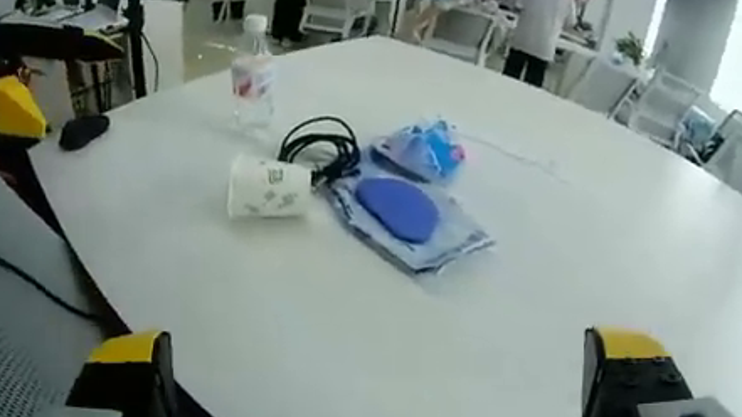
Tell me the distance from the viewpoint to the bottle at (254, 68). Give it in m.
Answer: 0.454 m.
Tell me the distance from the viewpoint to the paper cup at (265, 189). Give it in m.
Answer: 0.341 m.
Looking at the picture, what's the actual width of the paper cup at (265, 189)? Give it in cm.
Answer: 5.7 cm.
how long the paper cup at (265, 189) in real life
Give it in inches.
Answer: 3.2 in.
